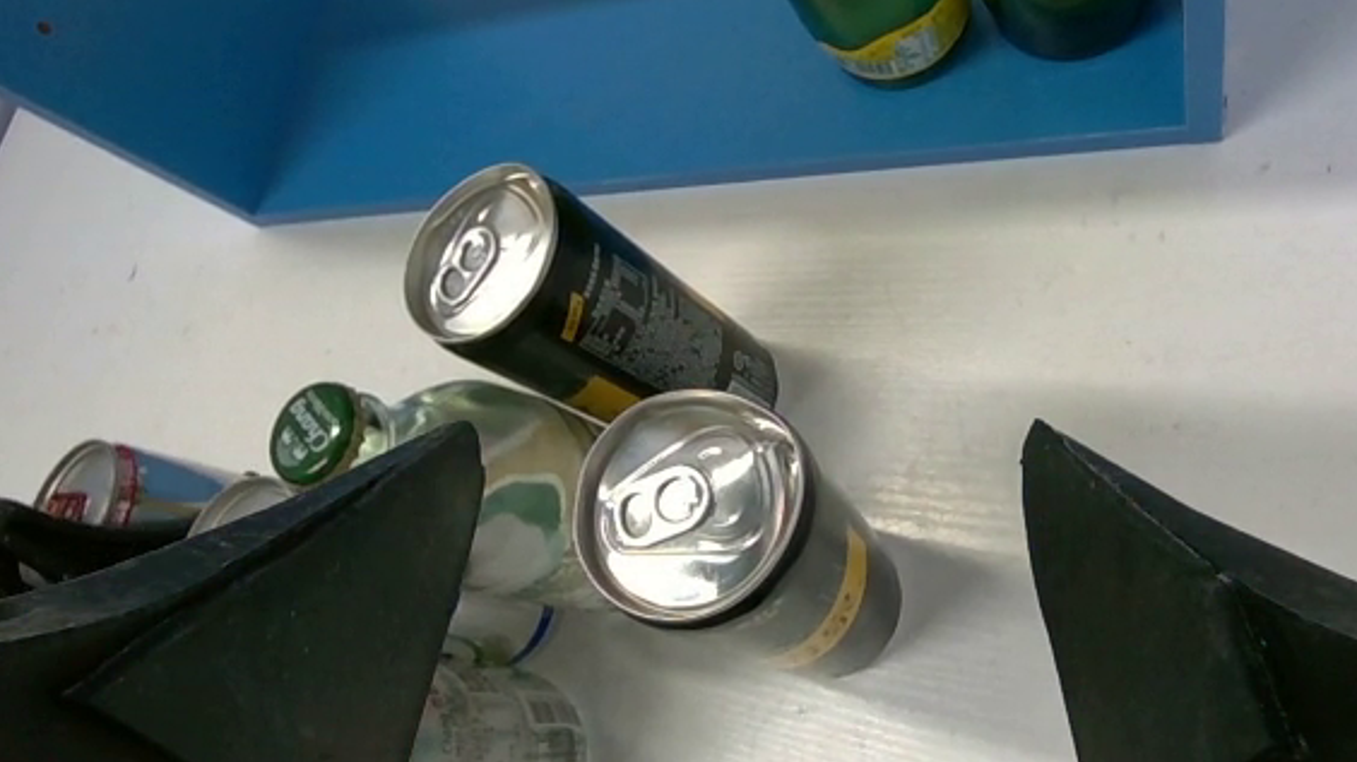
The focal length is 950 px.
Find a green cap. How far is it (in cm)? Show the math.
Pixel: (318, 429)
Edge pixels: (292, 484), (341, 385)
Size in the image = √((341 − 292)² + (484 − 385)²) = 110 px
Actual size ≈ 2.7 cm
Depth = focal length × actual size / size in the image = 950 × 2.7 / 110 = 23.3 cm
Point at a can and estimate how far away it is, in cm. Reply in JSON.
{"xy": [523, 280], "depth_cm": 25.4}
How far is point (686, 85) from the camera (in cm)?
43.7
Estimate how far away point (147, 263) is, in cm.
57.6
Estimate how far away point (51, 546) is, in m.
0.272
